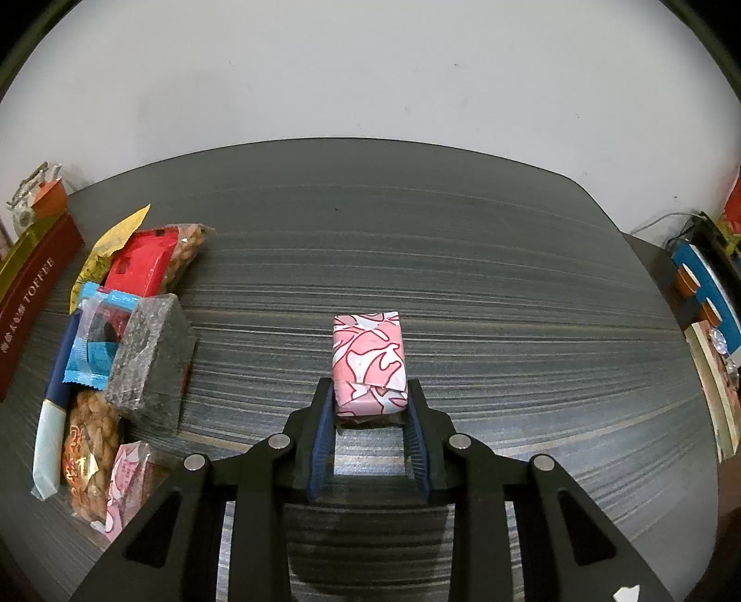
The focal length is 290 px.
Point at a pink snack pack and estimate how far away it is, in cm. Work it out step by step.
Position in the image: (369, 371)
Opposite edges: (332, 367), (404, 362)
Size in the image = sqrt((404 - 332)**2 + (367 - 362)**2) = 72 px
Real size ~ 2.9 cm
Distance = focal length * real size / size in the image = 290 * 2.9 / 72 = 11.7 cm
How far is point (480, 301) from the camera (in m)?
0.168
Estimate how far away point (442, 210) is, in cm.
23.3
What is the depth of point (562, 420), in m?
0.119
